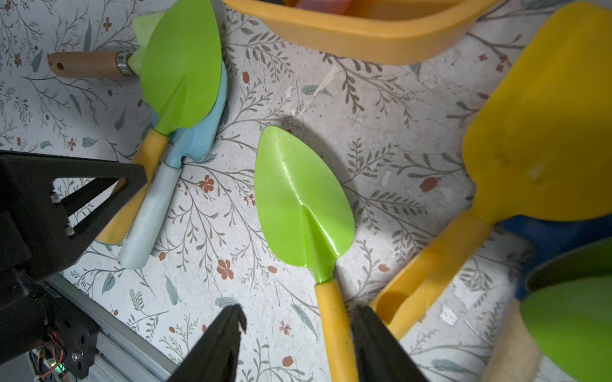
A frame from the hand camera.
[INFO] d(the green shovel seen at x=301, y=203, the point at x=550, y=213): 14 centimeters
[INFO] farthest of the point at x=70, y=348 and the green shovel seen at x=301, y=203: The point at x=70, y=348
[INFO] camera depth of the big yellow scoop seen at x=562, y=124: 12 centimeters
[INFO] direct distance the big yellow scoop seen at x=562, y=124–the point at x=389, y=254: 11 centimeters
